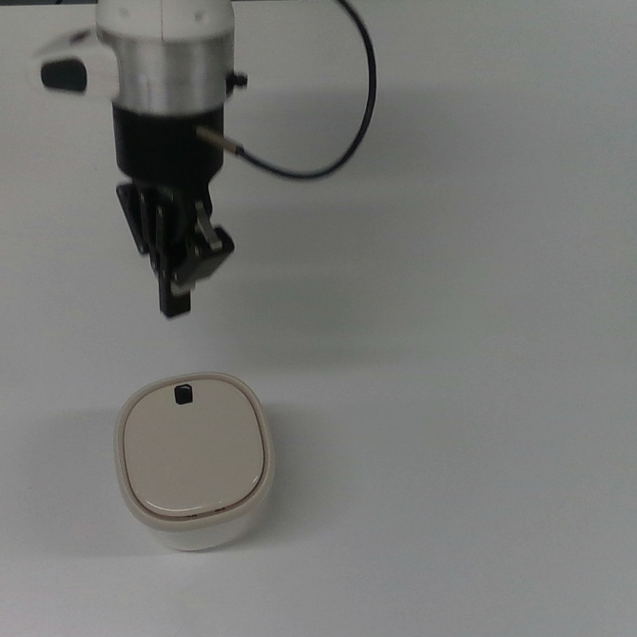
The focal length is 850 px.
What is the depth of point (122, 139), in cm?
56.4
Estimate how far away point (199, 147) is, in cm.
56.1
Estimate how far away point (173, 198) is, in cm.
58.8
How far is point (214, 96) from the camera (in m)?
0.54
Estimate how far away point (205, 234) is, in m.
0.58
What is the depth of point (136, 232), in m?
0.65
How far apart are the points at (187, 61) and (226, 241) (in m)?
0.13
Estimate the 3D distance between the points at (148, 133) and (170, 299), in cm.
14.9
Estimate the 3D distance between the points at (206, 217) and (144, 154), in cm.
6.1
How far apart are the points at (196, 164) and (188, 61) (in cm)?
7.3
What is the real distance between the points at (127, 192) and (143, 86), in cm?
13.6
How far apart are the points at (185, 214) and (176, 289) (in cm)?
7.9
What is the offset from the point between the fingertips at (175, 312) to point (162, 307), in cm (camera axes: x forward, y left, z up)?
-1.0, 0.9, 0.4
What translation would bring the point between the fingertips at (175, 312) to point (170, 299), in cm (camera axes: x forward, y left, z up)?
-1.8, 0.1, 1.0
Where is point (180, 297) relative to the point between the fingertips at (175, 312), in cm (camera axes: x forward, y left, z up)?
-2.3, -0.7, 1.2
